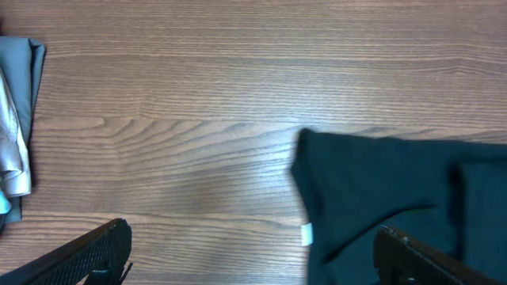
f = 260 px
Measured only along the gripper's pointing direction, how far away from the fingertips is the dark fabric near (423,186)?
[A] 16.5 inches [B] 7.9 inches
[B]
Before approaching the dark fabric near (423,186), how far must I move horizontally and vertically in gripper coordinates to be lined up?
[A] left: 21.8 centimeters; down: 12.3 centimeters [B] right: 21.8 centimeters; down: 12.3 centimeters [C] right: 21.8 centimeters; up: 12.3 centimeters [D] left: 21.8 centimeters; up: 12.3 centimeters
[B]
